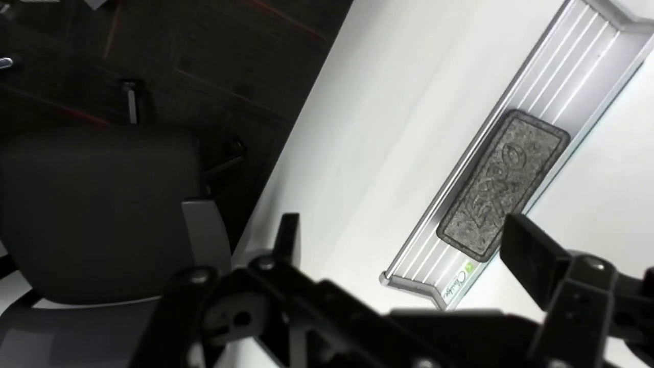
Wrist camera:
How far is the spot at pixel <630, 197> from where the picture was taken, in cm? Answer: It's roughly 26.0 cm from the lens.
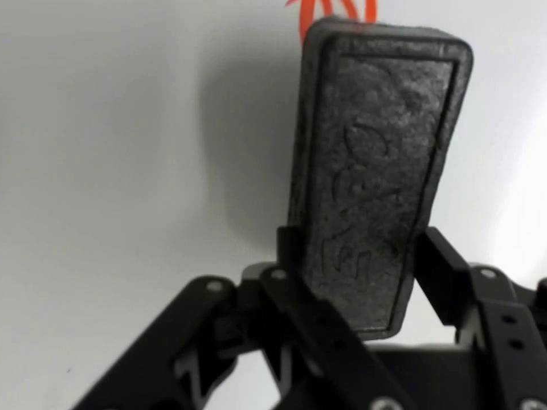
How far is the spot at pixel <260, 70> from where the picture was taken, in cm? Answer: It's roughly 20.6 cm from the lens.
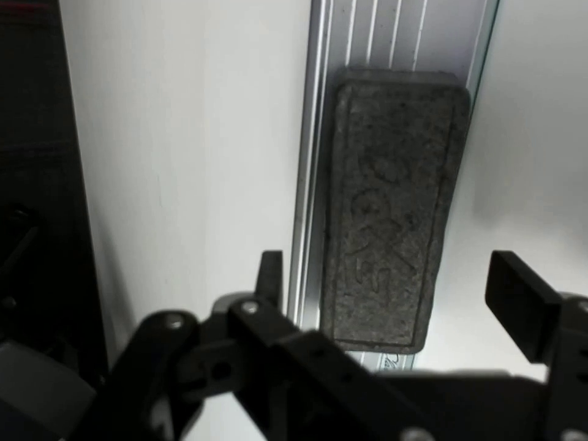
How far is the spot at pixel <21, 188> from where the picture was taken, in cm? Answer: It's roughly 109.1 cm from the lens.
